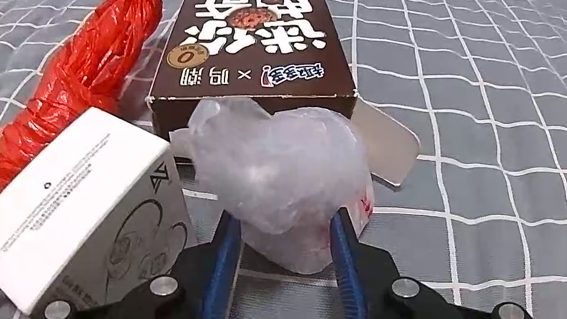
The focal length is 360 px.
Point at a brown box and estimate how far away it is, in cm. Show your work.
Location: (257, 45)
Endpoints: (163, 56), (337, 36)
Span in pixels = sqrt((337 - 163)**2 + (56 - 36)**2) = 175 px
Real span ~ 9.0 cm
Depth = focal length * real span / span in pixels = 360 * 9.0 / 175 = 18.5 cm
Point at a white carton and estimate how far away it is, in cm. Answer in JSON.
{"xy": [77, 207], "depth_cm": 8.7}
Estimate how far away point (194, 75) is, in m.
0.155
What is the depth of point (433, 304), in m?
0.068
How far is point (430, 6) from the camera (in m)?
0.334
